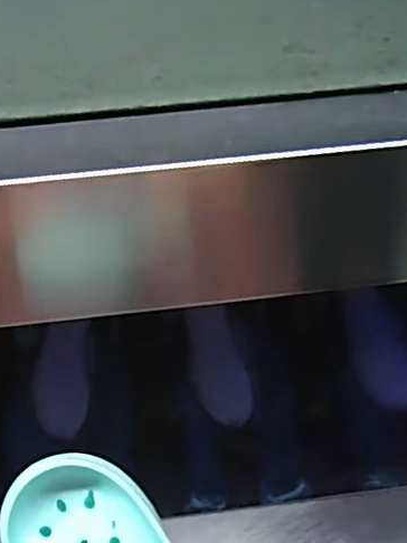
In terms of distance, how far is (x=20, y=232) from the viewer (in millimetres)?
442

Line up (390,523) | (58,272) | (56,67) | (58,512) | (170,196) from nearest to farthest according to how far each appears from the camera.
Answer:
(58,512) → (56,67) → (58,272) → (170,196) → (390,523)

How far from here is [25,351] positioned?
2.383 ft

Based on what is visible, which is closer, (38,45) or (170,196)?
(38,45)

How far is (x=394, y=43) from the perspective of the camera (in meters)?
0.377

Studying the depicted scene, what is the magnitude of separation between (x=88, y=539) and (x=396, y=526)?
1.297 feet

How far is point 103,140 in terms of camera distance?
0.988 feet

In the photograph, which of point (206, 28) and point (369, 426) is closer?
point (206, 28)

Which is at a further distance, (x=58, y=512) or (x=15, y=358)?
(x=15, y=358)

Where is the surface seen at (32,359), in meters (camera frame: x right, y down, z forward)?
(-0.196, 0.101, 0.725)

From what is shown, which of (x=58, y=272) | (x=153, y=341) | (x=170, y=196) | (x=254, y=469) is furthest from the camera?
(x=153, y=341)

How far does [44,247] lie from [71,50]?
0.453 ft

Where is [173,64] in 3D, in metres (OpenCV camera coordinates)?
(-0.016, -0.110, 0.363)

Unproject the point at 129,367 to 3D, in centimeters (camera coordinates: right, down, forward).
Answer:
(-9.4, 12.2, 80.3)

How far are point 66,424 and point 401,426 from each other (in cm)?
38.3

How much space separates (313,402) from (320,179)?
0.840ft

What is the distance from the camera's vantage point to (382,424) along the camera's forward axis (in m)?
0.730

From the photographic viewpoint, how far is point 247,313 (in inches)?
30.09

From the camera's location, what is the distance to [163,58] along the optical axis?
0.365 m

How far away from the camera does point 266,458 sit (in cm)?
70.4

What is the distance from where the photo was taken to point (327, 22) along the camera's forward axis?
392 millimetres

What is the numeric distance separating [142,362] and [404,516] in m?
0.359

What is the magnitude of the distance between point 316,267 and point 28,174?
1.748 feet
